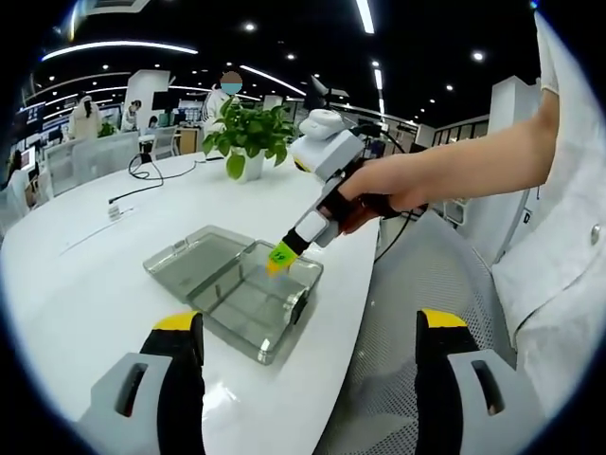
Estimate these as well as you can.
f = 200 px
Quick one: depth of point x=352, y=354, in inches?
8.5 inches

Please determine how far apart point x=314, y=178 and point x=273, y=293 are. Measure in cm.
73.7 centimetres

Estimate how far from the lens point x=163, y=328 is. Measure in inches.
2.7 inches

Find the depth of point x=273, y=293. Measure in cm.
28.4 centimetres

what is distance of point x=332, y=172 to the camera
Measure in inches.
8.1 inches

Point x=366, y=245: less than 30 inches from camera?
yes

